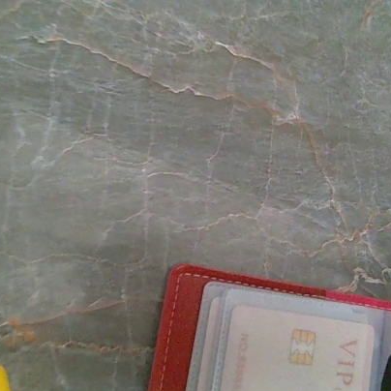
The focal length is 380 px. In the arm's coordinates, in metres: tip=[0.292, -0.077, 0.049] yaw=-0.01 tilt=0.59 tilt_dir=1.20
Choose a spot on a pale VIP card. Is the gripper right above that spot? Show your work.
Pale VIP card: pixel (291, 387)
Spot straight below the gripper: (170, 344)
Gap right in the image ≈ 0.042 m
Gap up in the image ≈ -0.016 m
Image right, in the arm's axes = (cos(yaw), sin(yaw)) = (cos(-0.01), sin(-0.01)) = (1.000, -0.010)
Image up, in the arm's axes = (-sin(yaw), cos(yaw)) = (0.010, 1.000)
Move = gap right × image right + gap up × image up = 0.042 × (1.000, -0.010) + (-0.016) × (0.010, 1.000) = (0.042, -0.016) m
New position = tip + move = (0.292, -0.077) + (0.042, -0.016) = (0.334, -0.093) m
Length of the move = √(0.042² + (-0.016)²) = 0.045 m
Lined up (within 0.02 m)? 0.045 ≥ 0.02, so no
